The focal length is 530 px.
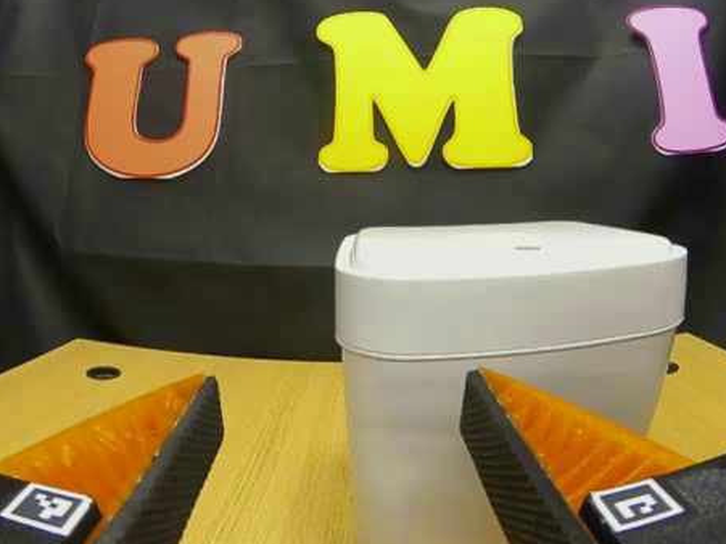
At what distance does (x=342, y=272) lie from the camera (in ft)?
0.78

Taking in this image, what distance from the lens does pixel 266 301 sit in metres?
0.76

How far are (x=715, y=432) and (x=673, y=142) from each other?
1.673 feet

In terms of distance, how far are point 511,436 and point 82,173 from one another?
82.8cm

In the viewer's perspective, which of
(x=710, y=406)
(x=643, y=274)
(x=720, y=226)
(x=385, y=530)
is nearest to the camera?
(x=643, y=274)

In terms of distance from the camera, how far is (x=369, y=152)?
0.74 m

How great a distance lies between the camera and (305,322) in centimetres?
76.5

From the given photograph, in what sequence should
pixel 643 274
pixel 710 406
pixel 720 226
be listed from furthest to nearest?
pixel 720 226 > pixel 710 406 > pixel 643 274

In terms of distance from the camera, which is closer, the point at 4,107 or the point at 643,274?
the point at 643,274

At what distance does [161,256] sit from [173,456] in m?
0.70

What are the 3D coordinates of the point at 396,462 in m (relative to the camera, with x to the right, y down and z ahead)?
(0.017, 0.114, 0.252)

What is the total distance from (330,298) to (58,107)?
1.953 ft

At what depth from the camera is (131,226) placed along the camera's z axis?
0.75 metres

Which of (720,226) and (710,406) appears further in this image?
(720,226)

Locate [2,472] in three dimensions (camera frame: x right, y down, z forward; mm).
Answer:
(-76, 56, 84)

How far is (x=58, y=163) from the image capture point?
74.1 centimetres

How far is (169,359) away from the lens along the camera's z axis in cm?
72.2

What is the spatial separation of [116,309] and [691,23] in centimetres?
110.9

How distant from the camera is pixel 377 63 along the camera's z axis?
0.73m

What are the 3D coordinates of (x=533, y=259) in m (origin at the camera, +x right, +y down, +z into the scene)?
(0.079, -0.004, 0.232)

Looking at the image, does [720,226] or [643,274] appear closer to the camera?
[643,274]

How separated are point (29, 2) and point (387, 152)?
0.76m

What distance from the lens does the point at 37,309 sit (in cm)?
78.0
